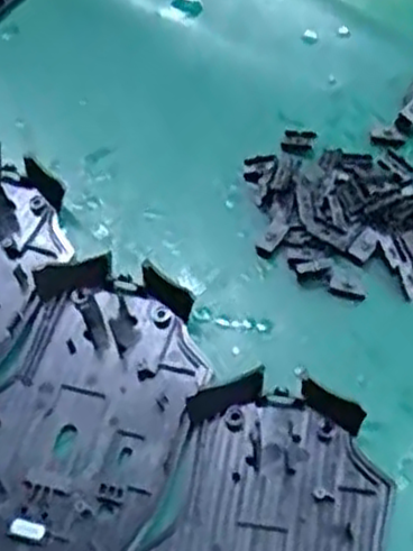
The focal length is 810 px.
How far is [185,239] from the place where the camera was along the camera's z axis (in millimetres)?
314

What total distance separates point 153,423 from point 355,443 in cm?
6.7

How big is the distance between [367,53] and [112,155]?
0.125 meters

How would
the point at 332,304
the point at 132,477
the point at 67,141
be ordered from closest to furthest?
1. the point at 132,477
2. the point at 332,304
3. the point at 67,141

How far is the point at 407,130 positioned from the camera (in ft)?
1.072

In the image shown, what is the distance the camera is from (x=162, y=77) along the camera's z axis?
36.1 centimetres

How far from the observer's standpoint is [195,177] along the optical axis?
33.0 centimetres

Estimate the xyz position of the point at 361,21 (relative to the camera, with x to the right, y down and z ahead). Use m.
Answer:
(0.074, -0.120, 0.378)

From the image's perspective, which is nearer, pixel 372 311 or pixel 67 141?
pixel 372 311

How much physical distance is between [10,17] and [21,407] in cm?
19.5

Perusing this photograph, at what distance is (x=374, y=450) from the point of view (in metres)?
0.267

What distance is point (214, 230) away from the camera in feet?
1.037

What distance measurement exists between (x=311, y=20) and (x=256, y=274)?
0.138 m

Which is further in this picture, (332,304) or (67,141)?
(67,141)

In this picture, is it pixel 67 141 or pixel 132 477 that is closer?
pixel 132 477

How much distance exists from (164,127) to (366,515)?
0.583ft

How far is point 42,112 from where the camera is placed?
13.94 inches

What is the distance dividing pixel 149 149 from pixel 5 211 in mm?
63

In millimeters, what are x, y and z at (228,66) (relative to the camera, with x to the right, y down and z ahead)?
(10, -94, 362)

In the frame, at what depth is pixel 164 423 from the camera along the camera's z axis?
0.905ft

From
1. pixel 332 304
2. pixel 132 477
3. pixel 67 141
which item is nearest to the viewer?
pixel 132 477

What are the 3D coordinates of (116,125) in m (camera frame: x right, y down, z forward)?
(-0.038, -0.064, 0.346)

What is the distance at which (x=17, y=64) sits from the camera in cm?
36.4
